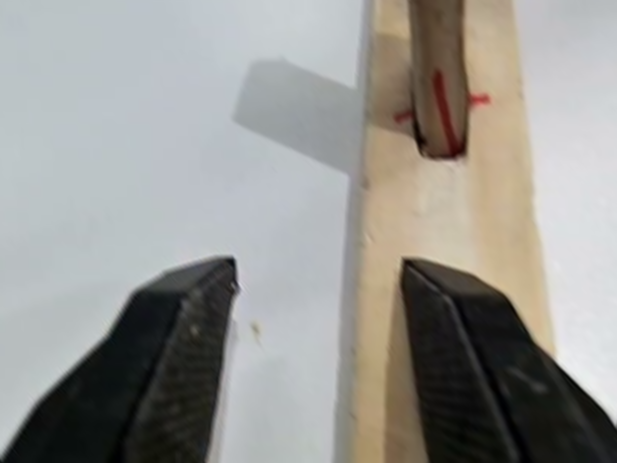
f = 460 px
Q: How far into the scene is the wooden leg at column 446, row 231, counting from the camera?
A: 10.0 cm
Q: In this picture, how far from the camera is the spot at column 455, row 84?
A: 10.1 cm
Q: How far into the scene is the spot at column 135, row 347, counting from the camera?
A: 6.5 cm
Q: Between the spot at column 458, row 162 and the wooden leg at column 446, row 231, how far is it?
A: 1.8 cm
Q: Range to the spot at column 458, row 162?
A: 10.8 cm
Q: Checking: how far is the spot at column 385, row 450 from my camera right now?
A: 8.1 cm
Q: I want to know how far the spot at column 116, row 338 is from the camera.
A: 6.7 cm
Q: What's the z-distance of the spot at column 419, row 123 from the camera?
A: 10.9 cm
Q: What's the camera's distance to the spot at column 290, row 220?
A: 12.4 cm
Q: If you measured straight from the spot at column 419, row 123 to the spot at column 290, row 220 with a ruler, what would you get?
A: 4.1 cm
